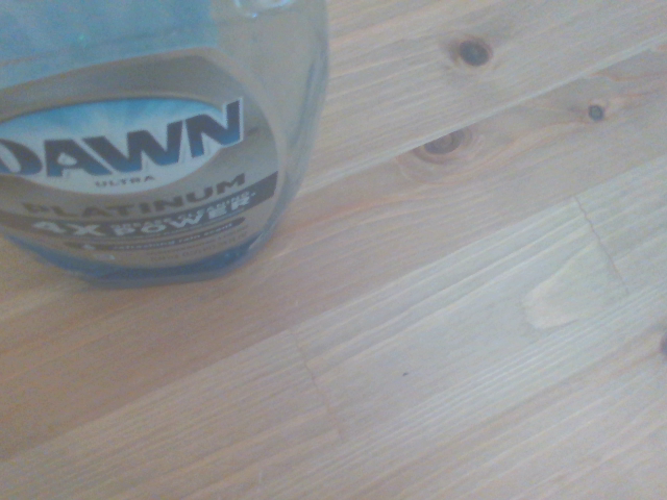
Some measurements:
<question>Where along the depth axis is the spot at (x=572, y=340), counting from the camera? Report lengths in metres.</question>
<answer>Around 0.257 metres.</answer>
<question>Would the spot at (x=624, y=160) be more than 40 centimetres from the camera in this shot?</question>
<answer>Nope</answer>
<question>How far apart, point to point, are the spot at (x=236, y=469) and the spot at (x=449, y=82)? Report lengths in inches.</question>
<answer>About 7.1 inches.</answer>
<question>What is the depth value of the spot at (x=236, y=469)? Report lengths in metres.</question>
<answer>Its depth is about 0.230 metres.</answer>
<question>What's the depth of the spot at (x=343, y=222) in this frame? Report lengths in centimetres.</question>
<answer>I'd say 25.5 centimetres.</answer>
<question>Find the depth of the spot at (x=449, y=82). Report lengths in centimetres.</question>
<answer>That's 27.6 centimetres.</answer>
